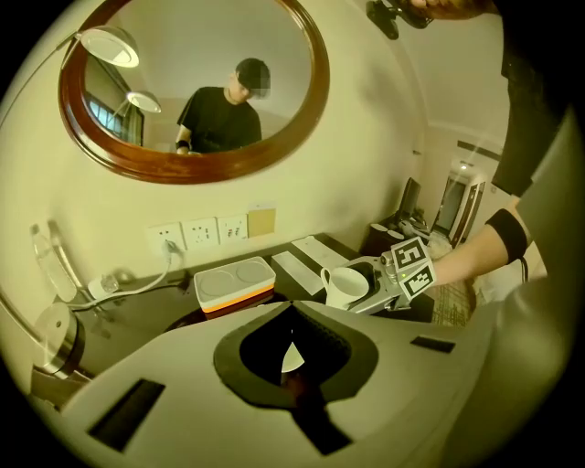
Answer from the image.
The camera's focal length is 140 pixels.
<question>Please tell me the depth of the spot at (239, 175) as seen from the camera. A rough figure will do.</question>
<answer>13 inches</answer>
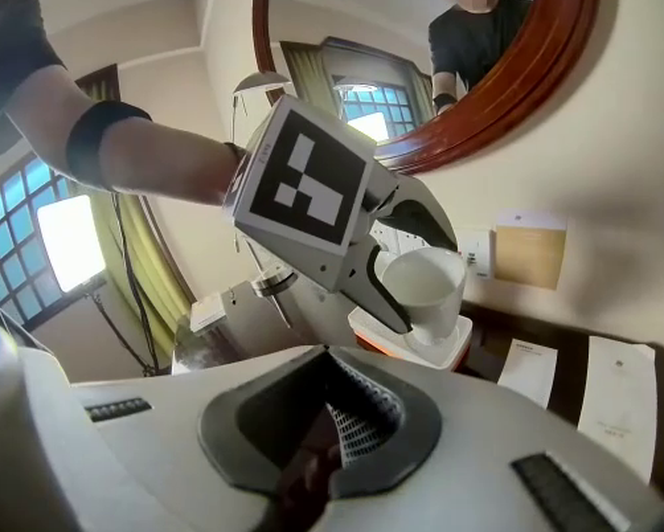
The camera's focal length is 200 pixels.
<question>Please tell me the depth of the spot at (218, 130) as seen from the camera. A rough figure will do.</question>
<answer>38 inches</answer>
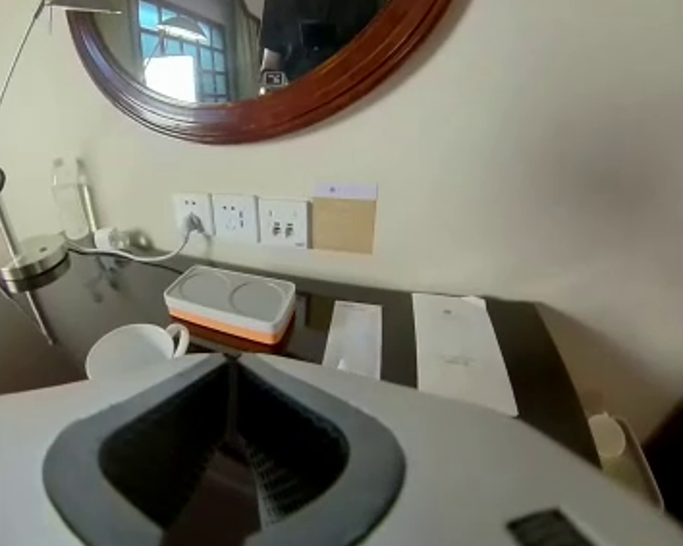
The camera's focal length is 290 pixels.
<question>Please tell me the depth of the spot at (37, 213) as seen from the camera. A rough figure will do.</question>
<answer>24 inches</answer>
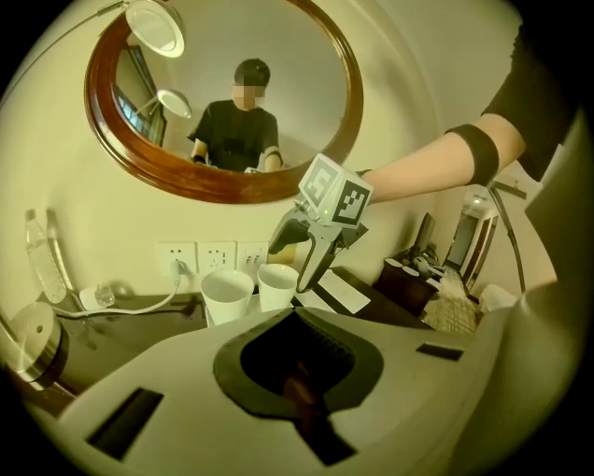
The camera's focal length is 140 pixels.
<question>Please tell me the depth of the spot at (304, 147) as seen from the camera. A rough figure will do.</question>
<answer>14 inches</answer>
